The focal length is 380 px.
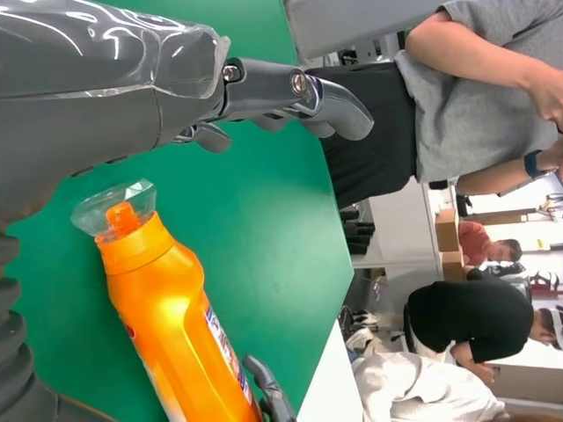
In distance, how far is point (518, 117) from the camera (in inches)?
28.30

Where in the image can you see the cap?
(116,205)

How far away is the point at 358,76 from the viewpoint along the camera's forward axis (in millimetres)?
740

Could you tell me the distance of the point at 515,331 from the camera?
1.625 metres

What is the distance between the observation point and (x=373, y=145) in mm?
769

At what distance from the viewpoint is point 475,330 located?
1667 millimetres

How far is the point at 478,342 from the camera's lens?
5.481ft
